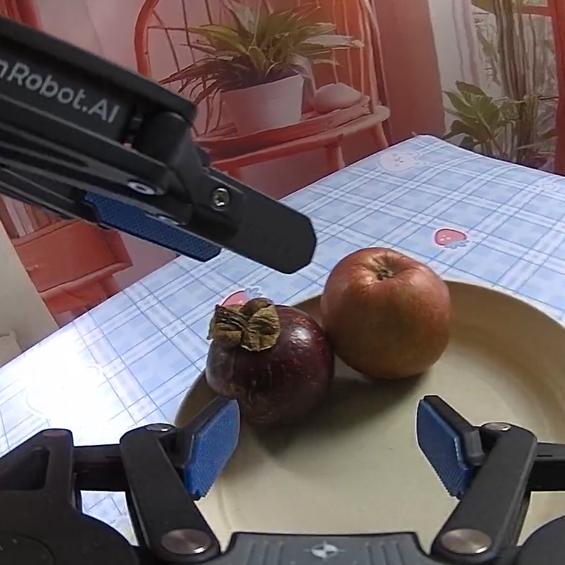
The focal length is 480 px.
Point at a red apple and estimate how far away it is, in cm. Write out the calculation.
Pixel: (386, 311)
Edge pixels: (385, 248), (385, 378)
Size in the image = 378 − 248 = 130 px
True size ≈ 6.1 cm
Distance = focal length × true size / size in the image = 480 × 6.1 / 130 = 22.5 cm
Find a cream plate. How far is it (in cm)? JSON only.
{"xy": [351, 469], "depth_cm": 20.3}
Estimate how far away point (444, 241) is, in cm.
35.0
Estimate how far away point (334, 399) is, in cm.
23.4
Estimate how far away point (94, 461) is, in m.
0.089
